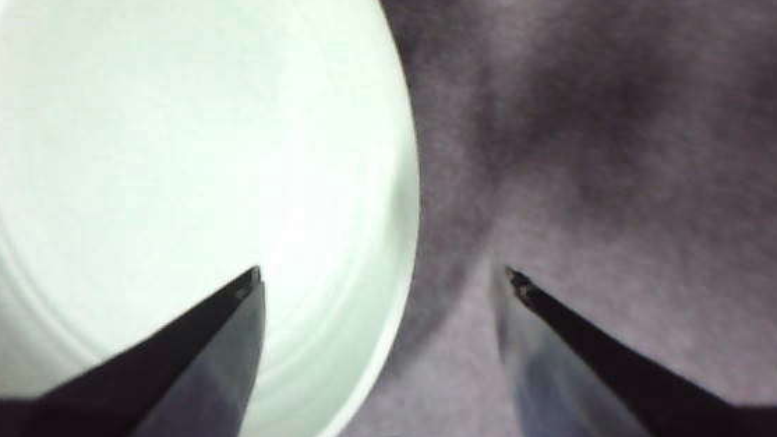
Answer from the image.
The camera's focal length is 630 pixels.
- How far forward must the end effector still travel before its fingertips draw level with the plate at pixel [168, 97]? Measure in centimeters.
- Roughly 7.0 centimeters.
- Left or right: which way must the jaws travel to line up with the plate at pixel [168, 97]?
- Left for the plate at pixel [168, 97].
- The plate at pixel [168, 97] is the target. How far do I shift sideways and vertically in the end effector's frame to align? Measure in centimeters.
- Go 6.5 centimeters left and 2.2 centimeters up.
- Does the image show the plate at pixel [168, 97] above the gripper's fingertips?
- Yes.
